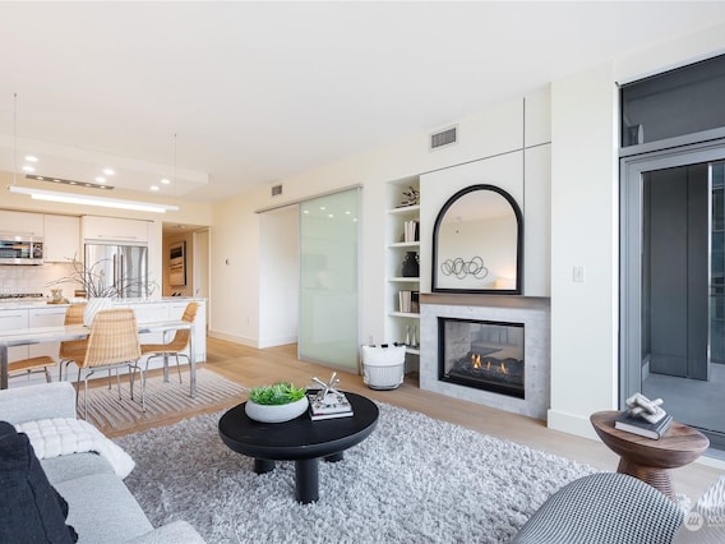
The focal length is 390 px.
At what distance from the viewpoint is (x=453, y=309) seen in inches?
152

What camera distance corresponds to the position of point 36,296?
239 inches

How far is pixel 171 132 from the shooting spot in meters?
4.19

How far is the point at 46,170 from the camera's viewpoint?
4.86 m

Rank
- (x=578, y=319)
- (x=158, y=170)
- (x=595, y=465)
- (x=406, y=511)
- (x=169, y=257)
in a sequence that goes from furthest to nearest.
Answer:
(x=169, y=257) → (x=158, y=170) → (x=578, y=319) → (x=595, y=465) → (x=406, y=511)

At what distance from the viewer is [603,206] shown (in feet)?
9.17

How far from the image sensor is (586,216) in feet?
9.45

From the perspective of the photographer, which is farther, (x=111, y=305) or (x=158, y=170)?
(x=158, y=170)

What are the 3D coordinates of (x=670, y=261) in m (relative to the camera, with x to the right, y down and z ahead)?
(2.20, -0.08, 2.76)

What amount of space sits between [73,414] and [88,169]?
12.7 ft

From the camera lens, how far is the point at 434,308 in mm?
4025

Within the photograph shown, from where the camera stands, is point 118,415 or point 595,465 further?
point 118,415

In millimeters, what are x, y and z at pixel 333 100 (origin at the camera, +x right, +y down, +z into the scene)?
(-252, -1521, 3484)

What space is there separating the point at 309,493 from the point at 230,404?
1.92 m

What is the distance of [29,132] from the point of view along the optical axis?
4173 millimetres

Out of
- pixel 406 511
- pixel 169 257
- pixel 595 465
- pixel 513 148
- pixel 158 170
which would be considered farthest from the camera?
pixel 169 257

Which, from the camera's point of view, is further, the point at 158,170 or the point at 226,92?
the point at 158,170

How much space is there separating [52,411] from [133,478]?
63 cm

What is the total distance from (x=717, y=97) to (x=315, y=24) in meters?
2.64

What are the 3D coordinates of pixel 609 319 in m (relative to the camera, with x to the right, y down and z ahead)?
(1.77, 0.34, 2.77)

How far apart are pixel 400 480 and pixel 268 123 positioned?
135 inches

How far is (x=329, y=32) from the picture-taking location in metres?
2.52

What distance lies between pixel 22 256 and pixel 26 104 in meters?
3.23
